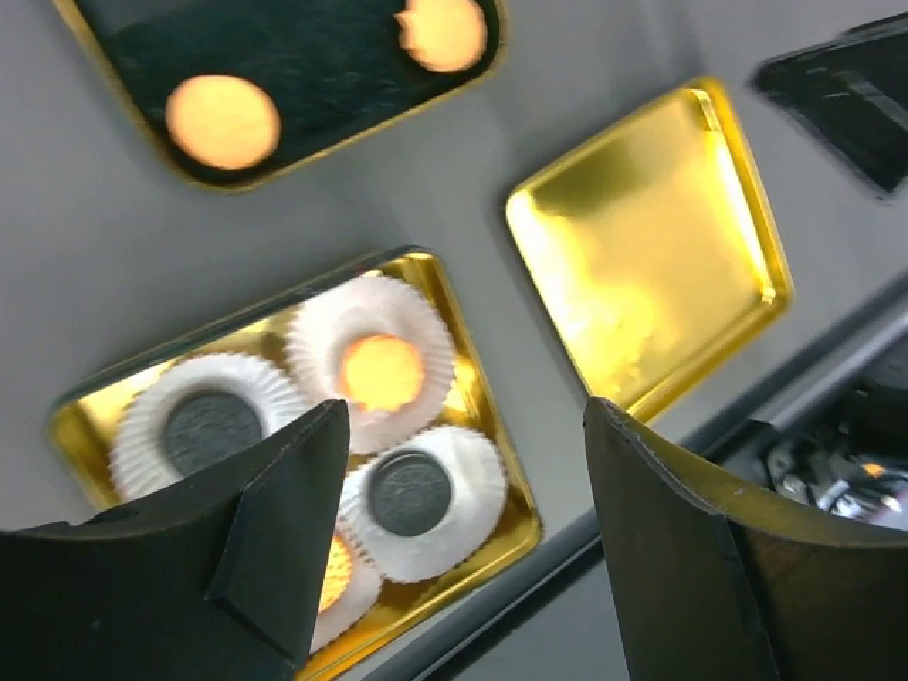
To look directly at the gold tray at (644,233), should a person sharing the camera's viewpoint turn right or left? Right.
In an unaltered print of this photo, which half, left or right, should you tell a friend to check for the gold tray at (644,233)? Right.
